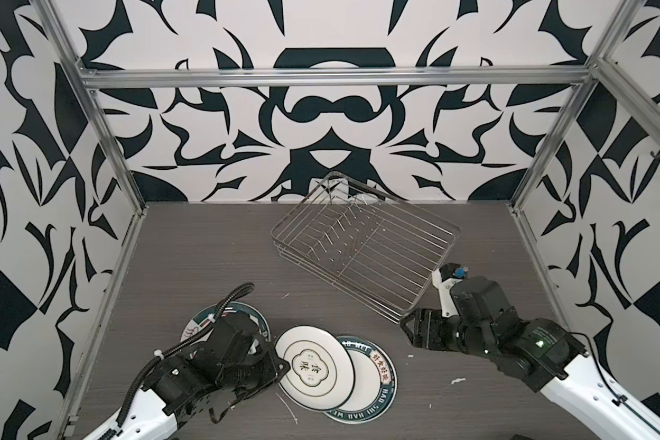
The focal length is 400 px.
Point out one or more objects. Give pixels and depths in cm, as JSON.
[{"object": "wire dish rack", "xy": [382, 250], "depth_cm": 109.6}]
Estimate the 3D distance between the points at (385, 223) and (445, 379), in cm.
44.6
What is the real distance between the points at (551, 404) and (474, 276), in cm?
18.6
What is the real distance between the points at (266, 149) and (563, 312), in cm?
90.6
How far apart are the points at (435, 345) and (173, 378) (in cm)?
40.4
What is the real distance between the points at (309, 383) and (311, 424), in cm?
12.8
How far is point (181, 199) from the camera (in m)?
1.249
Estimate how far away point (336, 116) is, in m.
1.049
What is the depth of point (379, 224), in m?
1.139
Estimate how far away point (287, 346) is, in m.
0.799
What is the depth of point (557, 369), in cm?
48.1
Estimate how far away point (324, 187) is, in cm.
120.5
